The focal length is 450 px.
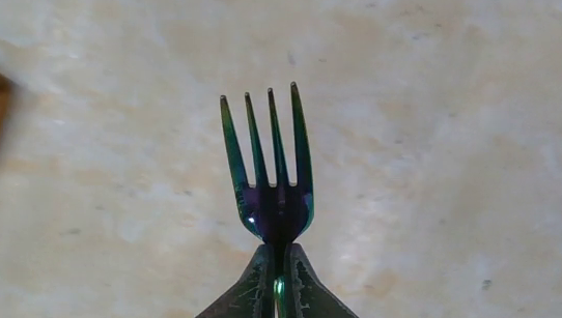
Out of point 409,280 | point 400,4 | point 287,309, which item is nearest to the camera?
point 287,309

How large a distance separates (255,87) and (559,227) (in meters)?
0.17

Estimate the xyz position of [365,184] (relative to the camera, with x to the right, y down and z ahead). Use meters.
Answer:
(0.043, 0.013, 0.226)

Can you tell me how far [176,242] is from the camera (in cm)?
23.5

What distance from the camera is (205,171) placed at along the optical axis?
0.749 ft

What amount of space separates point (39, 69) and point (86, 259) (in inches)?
3.89

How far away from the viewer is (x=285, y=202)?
140mm

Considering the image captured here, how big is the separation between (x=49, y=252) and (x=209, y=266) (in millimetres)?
86

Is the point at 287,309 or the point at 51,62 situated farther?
the point at 51,62

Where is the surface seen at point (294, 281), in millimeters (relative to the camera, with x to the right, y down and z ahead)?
(3, 29, 104)

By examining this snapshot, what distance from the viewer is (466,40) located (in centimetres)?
21.3

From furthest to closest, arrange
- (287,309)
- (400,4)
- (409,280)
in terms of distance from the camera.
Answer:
(409,280) → (400,4) → (287,309)

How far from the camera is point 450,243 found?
0.23 m

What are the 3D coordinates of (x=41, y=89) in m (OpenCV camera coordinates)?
(-0.117, -0.034, 0.224)

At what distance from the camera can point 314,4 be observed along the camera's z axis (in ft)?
0.70

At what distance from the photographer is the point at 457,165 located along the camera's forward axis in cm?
22.3

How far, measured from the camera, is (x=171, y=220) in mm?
233

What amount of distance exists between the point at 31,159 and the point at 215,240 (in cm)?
10.2

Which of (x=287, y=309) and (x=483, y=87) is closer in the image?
(x=287, y=309)

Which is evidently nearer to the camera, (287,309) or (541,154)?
(287,309)

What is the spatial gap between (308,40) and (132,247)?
0.14 metres

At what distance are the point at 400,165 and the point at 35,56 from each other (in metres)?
0.19

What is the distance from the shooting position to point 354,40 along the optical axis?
0.706ft
